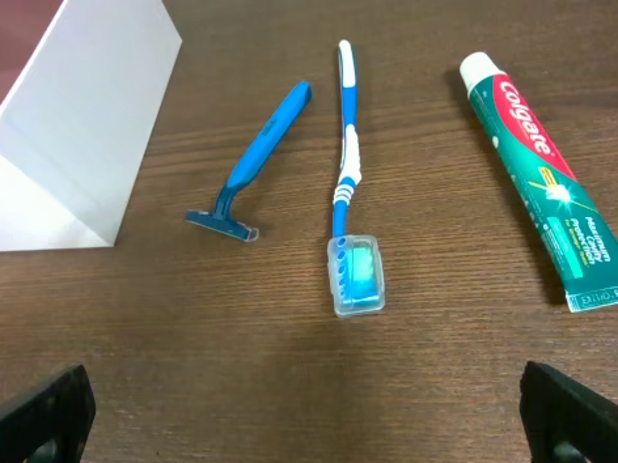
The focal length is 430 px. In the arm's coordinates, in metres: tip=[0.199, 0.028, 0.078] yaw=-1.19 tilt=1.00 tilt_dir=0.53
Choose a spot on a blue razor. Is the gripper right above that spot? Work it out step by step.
Blue razor: at (216, 221)
Going straight down, the gripper lands at: (347, 435)
Error right in the picture ~ -0.064 m
Error up in the picture ~ 0.106 m
Picture right, in the arm's axes = (cos(yaw), sin(yaw)) = (cos(-1.19), sin(-1.19)) = (0.372, -0.928)
Picture up, in the arm's axes = (-sin(yaw), cos(yaw)) = (0.928, 0.372)
Move = error right * picture right + error up * picture up = -0.064 * (0.372, -0.928) + 0.106 * (0.928, 0.372) = (0.075, 0.099) m
Goal = tip + move = (0.199, 0.028) + (0.075, 0.099) = (0.274, 0.127) m
Distance to move = sqrt(0.075**2 + 0.099**2) = 0.124 m
Lined up (within 0.02 m)? 0.124 >= 0.02, so no
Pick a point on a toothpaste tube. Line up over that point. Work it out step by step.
Toothpaste tube: at (604, 281)
Going straight down, the gripper lands at: (347, 435)
Error right in the picture ~ 0.107 m
Error up in the picture ~ 0.052 m
Picture right, in the arm's axes = (cos(yaw), sin(yaw)) = (cos(-1.19), sin(-1.19)) = (0.372, -0.928)
Picture up, in the arm's axes = (-sin(yaw), cos(yaw)) = (0.928, 0.372)
Move = error right * picture right + error up * picture up = 0.107 * (0.372, -0.928) + 0.052 * (0.928, 0.372) = (0.088, -0.080) m
Goal = tip + move = (0.199, 0.028) + (0.088, -0.080) = (0.287, -0.052) m
Distance to move = sqrt(0.088**2 + (-0.080)**2) = 0.119 m
Lined up to begin with (within 0.02 m)? 0.119 >= 0.02, so no
